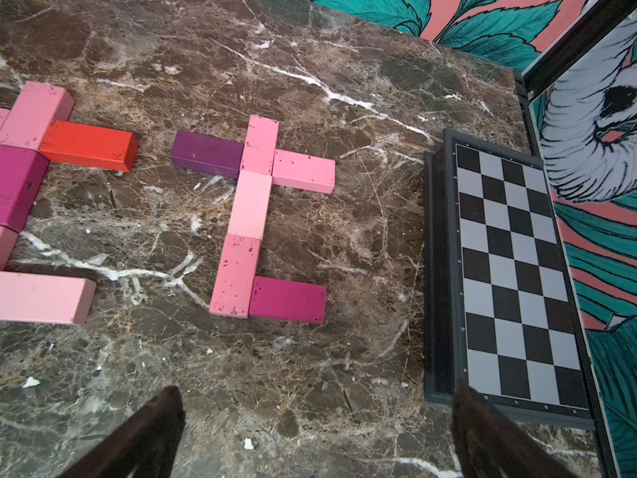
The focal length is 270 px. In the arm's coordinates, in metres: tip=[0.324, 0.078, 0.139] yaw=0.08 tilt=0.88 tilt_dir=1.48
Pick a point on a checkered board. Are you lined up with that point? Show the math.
Checkered board: pixel (511, 311)
Spot straight below the gripper: (284, 381)
Offset right in the picture ≈ 0.192 m
Offset up in the picture ≈ 0.054 m
Picture right, in the arm's axes = (cos(yaw), sin(yaw)) = (cos(0.08), sin(0.08)) = (0.997, 0.080)
Picture up, in the arm's axes = (-sin(yaw), cos(yaw)) = (-0.080, 0.997)
Move = offset right · picture right + offset up · picture up = 0.192 · (0.997, 0.080) + 0.054 · (-0.080, 0.997) = (0.187, 0.069) m
Target = tip + move = (0.324, 0.078) + (0.187, 0.069) = (0.511, 0.147) m
Distance to move = √(0.187² + 0.069²) = 0.199 m
Lined up (within 0.02 m)? 0.199 ≥ 0.02, so no
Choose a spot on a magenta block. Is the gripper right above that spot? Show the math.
Magenta block: pixel (283, 299)
Spot straight below the gripper: (284, 381)
Offset right in the picture ≈ -0.006 m
Offset up in the picture ≈ 0.056 m
Picture right, in the arm's axes = (cos(yaw), sin(yaw)) = (cos(0.08), sin(0.08)) = (0.997, 0.080)
Picture up, in the arm's axes = (-sin(yaw), cos(yaw)) = (-0.080, 0.997)
Move = offset right · picture right + offset up · picture up = -0.006 · (0.997, 0.080) + 0.056 · (-0.080, 0.997) = (-0.010, 0.055) m
Target = tip + move = (0.324, 0.078) + (-0.010, 0.055) = (0.314, 0.133) m
Distance to move = √((-0.010)² + 0.055²) = 0.056 m
Lined up (within 0.02 m)? 0.056 ≥ 0.02, so no
